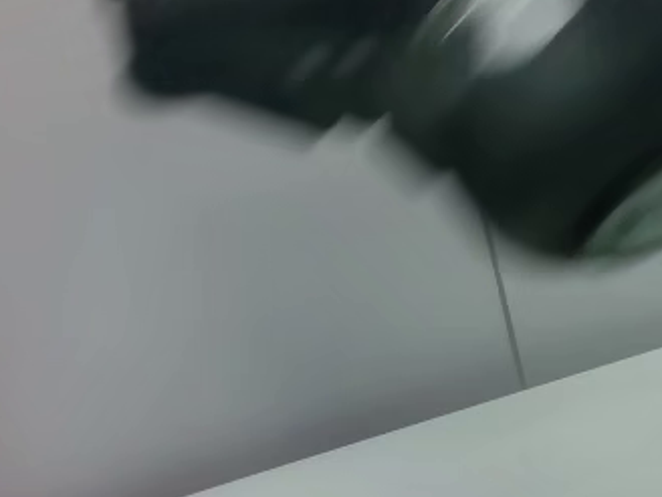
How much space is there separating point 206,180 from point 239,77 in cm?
38.1

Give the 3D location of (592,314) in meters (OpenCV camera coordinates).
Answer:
(0.175, 0.044, 0.807)

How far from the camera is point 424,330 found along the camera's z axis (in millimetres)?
799

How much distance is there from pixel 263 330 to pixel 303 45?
433 millimetres

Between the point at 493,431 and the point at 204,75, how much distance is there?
1.278 ft

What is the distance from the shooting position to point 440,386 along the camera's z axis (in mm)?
809

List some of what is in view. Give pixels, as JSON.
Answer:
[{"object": "dark glass teacup", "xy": [606, 93]}]

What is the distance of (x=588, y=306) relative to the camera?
80.5cm

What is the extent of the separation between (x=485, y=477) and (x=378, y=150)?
0.732 feet

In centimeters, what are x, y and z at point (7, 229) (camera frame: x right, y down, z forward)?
(-19.2, -1.1, 75.7)

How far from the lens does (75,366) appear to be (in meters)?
0.78

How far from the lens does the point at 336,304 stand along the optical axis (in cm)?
78.8

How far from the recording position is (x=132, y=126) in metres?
0.75

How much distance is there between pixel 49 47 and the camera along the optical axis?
0.73m

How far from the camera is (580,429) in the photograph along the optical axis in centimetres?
68.3
